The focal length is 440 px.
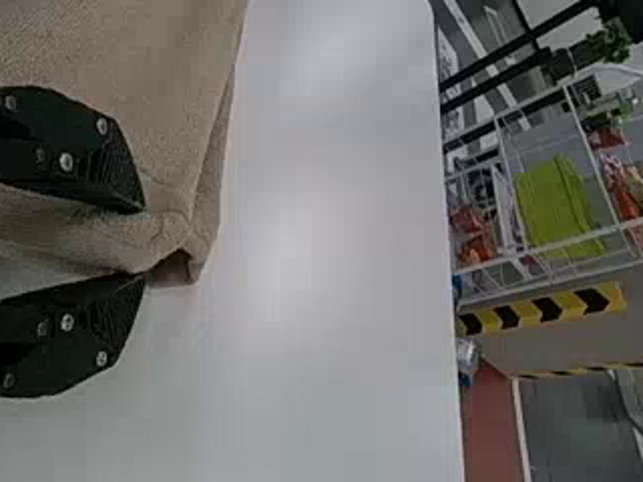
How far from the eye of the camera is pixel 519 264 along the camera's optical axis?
195.8 centimetres

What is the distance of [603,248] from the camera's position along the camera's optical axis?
161.0 cm

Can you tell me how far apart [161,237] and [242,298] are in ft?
0.297

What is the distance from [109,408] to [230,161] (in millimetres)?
188

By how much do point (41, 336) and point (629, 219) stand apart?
5.515ft

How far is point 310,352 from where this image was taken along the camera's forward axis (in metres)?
0.326

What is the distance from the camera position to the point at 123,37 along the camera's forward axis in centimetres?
25.7

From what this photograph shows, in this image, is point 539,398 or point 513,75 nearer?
point 513,75

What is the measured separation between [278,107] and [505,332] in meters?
2.353

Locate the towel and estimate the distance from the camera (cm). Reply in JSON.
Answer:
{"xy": [173, 237], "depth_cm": 22.2}

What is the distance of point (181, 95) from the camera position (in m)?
0.274

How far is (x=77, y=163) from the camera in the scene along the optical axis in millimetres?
148

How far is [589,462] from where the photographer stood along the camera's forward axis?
371.8 cm

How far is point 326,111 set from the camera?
0.460 m

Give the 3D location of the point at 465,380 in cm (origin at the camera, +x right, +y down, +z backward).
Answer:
(69.2, 67.8, -216.0)

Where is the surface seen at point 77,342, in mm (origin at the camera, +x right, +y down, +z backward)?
(-83, 34, -142)

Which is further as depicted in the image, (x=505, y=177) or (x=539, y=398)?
(x=539, y=398)

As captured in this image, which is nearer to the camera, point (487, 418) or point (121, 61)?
point (121, 61)
